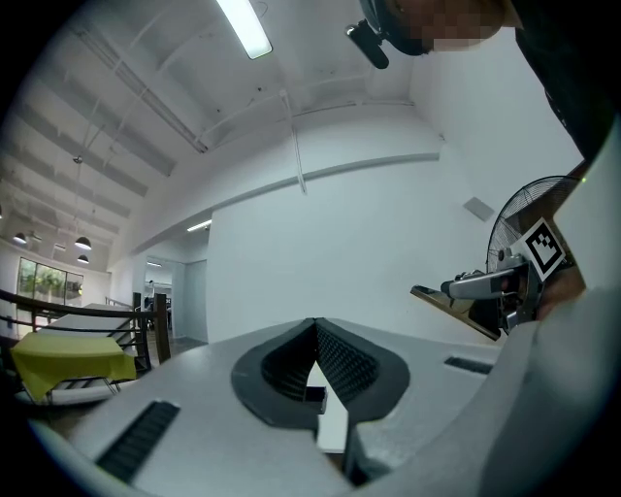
Give the depth of the point at <265, 318> relative to the camera.
0.960m
Give the depth of the point at <180, 218> relative to the camera.
1.468m
Give the depth of the point at <229, 307> relative to the camera.
1.053m
Give the depth of the point at <294, 236> relative to the camera.
1.076m
Give the depth of the point at <196, 182> relative to the camera.
1.617m
Give the depth of the point at <289, 132> relative to the camera.
1.366m
Work out how far the point at <265, 318> is from the point at <180, 218>.
1.651m
Quick one: depth of the point at <413, 209>?
0.920m
